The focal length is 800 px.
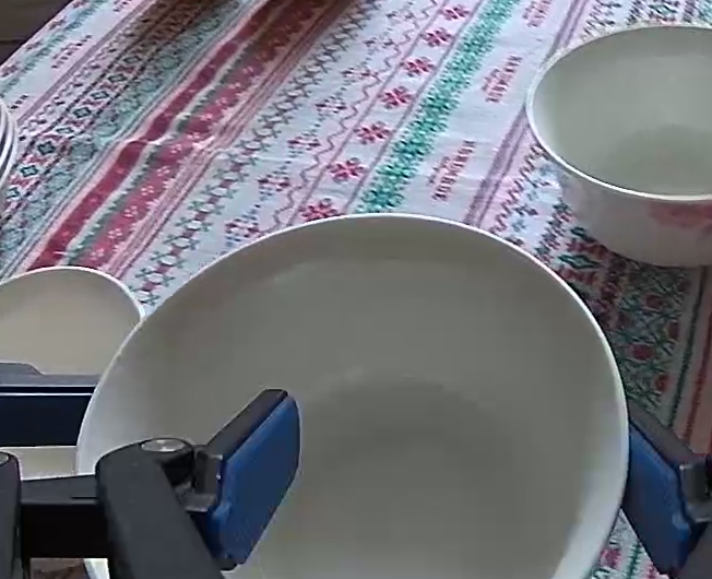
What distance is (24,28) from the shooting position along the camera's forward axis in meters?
1.655

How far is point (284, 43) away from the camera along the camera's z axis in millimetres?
463

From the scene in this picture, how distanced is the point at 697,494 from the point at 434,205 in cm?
25.5

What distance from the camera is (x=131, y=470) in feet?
0.326

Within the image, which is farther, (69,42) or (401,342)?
(69,42)

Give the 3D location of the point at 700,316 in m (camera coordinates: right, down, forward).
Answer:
(0.121, 0.011, 0.270)

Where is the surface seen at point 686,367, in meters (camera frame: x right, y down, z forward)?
(0.111, 0.028, 0.259)

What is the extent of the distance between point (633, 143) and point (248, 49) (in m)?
0.246

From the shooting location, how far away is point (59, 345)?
294 mm

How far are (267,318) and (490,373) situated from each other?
49 millimetres

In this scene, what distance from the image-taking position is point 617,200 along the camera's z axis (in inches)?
9.81

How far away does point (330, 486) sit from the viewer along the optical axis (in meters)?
0.170

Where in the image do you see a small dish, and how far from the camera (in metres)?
[43, 317], 0.295 metres

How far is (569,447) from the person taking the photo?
0.136 meters

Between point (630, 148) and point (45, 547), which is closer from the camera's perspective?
point (45, 547)

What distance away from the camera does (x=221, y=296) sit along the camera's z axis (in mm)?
172

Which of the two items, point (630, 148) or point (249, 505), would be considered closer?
point (249, 505)

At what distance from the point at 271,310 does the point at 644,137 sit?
0.212 meters
